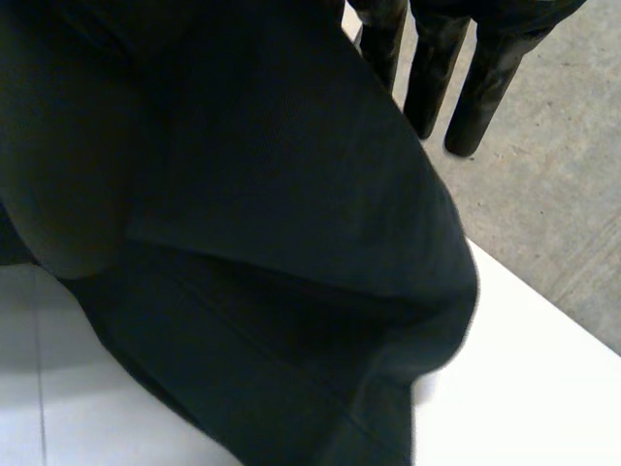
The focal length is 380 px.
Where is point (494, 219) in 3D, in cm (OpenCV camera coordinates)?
(27.2, -1.4, 55.3)

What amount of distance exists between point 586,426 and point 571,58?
1.455 ft

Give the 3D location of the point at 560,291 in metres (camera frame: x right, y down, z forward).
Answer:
(0.324, 0.079, 0.484)

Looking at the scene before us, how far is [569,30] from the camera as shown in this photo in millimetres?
499

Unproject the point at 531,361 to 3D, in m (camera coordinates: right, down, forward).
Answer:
(0.210, 0.123, 0.355)

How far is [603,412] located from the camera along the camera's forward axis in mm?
329

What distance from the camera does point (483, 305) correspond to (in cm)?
40.7

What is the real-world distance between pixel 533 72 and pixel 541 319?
33.9cm

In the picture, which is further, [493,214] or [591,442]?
[493,214]

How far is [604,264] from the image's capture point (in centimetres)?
45.3

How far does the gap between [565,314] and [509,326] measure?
0.443 feet

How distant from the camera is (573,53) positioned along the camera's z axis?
492mm

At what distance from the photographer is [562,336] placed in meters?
0.419

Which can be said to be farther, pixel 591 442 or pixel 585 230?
pixel 585 230

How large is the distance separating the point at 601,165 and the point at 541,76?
5.84 inches

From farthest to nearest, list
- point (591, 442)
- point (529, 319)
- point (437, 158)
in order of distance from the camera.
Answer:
point (437, 158) → point (529, 319) → point (591, 442)

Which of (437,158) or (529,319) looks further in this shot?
(437,158)

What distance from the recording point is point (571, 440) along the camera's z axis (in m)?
0.286

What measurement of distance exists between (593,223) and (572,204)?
3.3 cm

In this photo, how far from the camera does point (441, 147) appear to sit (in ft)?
2.048

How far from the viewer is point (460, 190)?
0.596 meters

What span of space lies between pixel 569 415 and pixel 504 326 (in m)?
0.096

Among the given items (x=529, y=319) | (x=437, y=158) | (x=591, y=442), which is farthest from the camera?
(x=437, y=158)
